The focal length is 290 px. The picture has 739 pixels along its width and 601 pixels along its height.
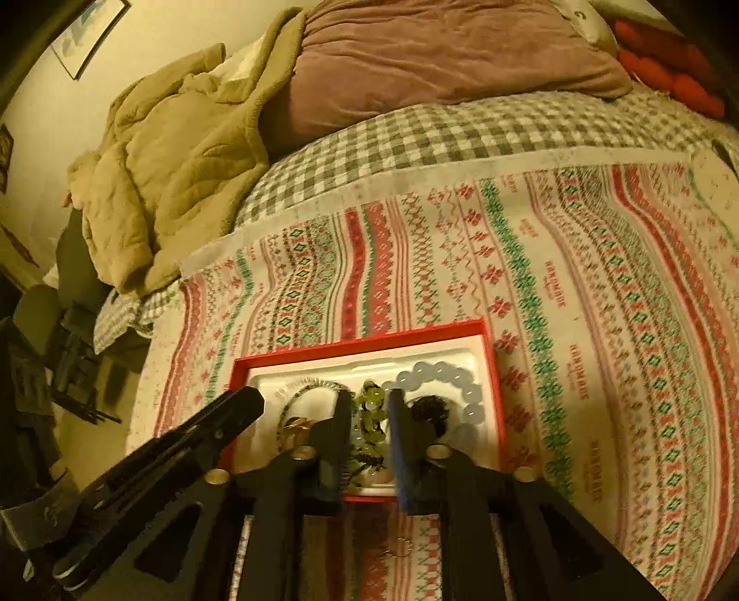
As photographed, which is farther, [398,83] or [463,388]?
[398,83]

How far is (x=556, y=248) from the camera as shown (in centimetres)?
19.6

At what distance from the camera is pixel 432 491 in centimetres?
6.6

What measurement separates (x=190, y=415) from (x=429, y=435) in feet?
0.958

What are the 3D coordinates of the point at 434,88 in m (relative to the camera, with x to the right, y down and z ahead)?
(0.111, -0.412, 0.360)

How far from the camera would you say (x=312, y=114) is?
414mm

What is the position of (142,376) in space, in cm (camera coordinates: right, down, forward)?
(-46.9, 10.6, 44.1)

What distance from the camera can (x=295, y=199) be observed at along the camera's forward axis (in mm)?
336

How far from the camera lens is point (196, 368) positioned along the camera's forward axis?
31.4cm

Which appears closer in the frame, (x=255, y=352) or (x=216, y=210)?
(x=255, y=352)

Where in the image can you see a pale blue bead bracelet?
(443, 374)

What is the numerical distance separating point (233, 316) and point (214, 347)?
45 mm

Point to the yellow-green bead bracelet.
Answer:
(369, 416)

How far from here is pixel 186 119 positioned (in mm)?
462

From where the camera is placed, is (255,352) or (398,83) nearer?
(255,352)

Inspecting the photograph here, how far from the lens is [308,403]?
182 mm

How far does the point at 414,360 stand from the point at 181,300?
0.423 meters

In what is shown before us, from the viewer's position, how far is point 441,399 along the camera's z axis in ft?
0.478

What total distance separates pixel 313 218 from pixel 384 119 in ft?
0.736
